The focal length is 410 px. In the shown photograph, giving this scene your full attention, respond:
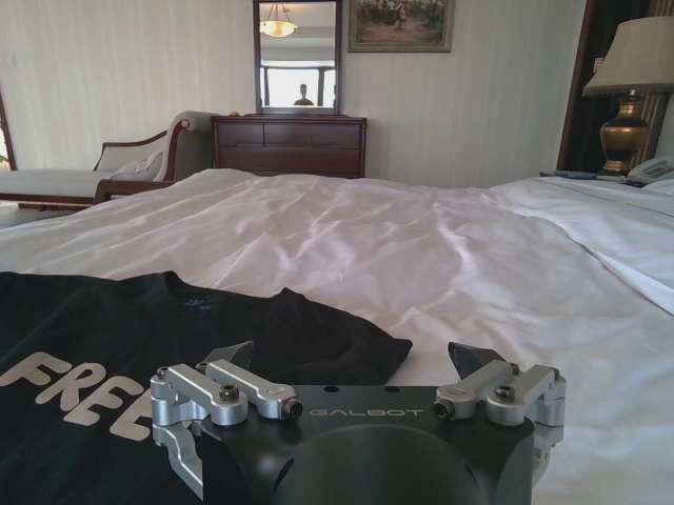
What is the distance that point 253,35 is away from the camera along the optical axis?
3225mm

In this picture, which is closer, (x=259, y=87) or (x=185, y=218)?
(x=185, y=218)

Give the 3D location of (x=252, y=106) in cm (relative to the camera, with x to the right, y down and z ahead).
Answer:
(-65.8, -123.4, 338.8)

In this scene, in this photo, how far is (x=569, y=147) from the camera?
10.284 ft

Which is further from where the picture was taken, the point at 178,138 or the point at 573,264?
the point at 178,138

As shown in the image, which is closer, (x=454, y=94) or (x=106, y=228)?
(x=106, y=228)

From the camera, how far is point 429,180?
11.249ft

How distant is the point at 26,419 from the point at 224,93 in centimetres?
346.8

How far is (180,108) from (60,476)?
3.65m

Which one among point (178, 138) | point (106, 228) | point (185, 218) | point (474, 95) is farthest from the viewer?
point (474, 95)

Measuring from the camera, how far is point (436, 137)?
10.913ft

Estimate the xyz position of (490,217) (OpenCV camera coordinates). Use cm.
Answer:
(38.0, -9.4, 99.0)

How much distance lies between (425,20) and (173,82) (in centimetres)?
207.4

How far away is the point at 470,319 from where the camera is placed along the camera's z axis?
1.573 feet

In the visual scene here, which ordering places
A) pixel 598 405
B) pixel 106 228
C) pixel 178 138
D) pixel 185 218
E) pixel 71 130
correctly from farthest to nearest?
pixel 71 130 > pixel 178 138 > pixel 185 218 > pixel 106 228 > pixel 598 405

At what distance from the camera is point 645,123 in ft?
6.47

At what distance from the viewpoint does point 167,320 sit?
43.5 centimetres

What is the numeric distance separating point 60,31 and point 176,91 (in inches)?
41.48

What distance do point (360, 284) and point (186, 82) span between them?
340.8 centimetres

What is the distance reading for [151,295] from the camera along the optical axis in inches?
19.28

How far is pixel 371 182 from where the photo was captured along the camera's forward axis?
1479 millimetres

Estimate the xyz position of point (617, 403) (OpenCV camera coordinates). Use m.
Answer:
(0.232, 0.120, 0.332)

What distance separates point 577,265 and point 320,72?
303.2 centimetres
